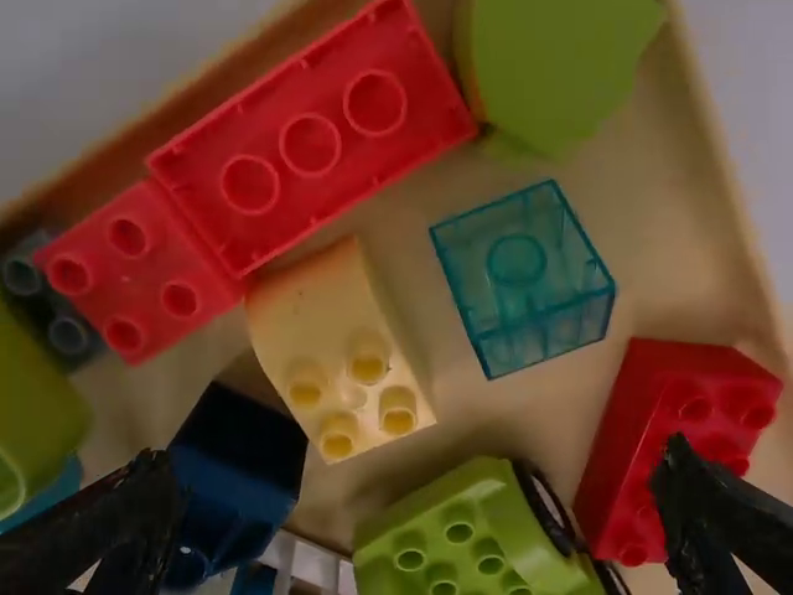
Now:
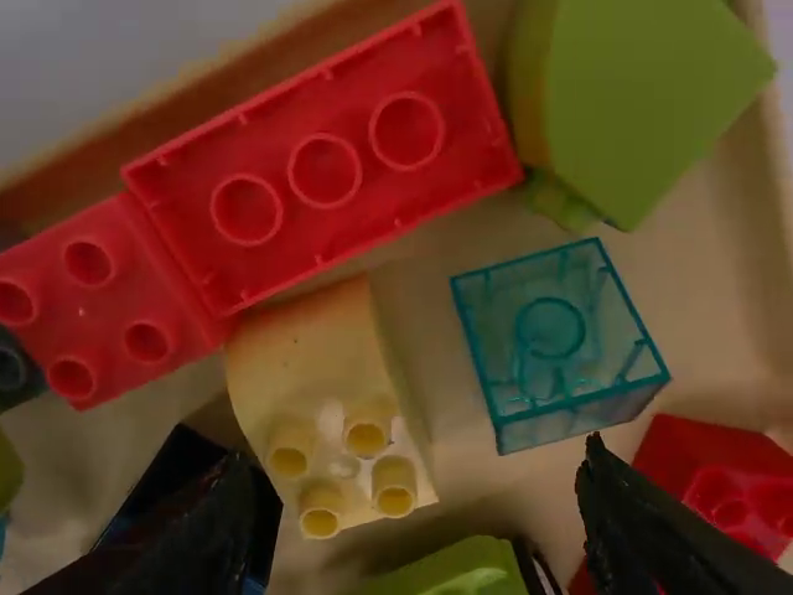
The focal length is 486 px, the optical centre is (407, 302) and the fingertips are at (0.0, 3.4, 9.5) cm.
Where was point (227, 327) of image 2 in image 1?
[244, 287]
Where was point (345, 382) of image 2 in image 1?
[346, 324]
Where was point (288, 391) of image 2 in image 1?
[299, 336]
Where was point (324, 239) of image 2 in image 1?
[316, 203]
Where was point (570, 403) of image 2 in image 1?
[533, 317]
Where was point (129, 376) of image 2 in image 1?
[169, 330]
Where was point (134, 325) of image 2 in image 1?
[169, 287]
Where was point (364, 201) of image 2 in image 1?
[346, 166]
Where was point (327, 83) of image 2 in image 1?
[305, 71]
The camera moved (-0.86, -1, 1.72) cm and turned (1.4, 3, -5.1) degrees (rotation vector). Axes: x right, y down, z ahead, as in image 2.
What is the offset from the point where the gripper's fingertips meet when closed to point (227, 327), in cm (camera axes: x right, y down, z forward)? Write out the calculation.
Match in image 1: (244, 287)
Lens distortion: small
Corrected for the turn = (244, 287) rotated by (-1.4, -3, 5.1) degrees = (217, 283)
Shift in y = 283 - 327 = -44 px
Pixels from centre = 283 - 302 = -19 px
Depth = (focal length * move down - pixels from centre * move ahead) / shift = (486 * (-1) - (-19) * 1.72) / (-44) = (-486 - (-32.68)) / (-44) = -453.32 / (-44) = 10.3 cm
Right of the camera = (x - centre x) * depth / focal length = (227 - 407) * 10.3 / 486 = -3.8 cm
Down from the camera = (y - centre y) * depth / focal length = (327 - 302) * 10.3 / 486 = 0.5 cm
Offset = (right, down, depth) - fingertips = (-3.8, 0.5, 10.3) - (0.0, 3.4, 9.5) = (-3.8, -2.9, 0.8) cm
If I closed now, would that point be between the fingertips? no
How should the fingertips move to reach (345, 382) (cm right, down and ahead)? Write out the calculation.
Match in image 1: (346, 324)
Lens distortion: small
Corrected for the turn = (346, 324) rotated by (-1.4, -3, 5.1) degrees = (318, 329)
Shift in y = 329 - 382 = -53 px
Pixels from centre = 329 - 302 = 27 px
Depth = (focal length * move down - pixels from centre * move ahead) / shift = (486 * (-1) - 27 * 1.72) / (-53) = (-486 - 46.44) / (-53) = -532.44 / (-53) = 10.0 cm
Right of the camera = (x - centre x) * depth / focal length = (345 - 407) * 10.0 / 486 = -1.3 cm
Down from the camera = (y - centre y) * depth / focal length = (382 - 302) * 10.0 / 486 = 1.6 cm
Offset = (right, down, depth) - fingertips = (-1.3, 1.6, 10.0) - (0.0, 3.4, 9.5) = (-1.3, -1.8, 0.5) cm
If I closed now, would that point be between the fingertips? maybe
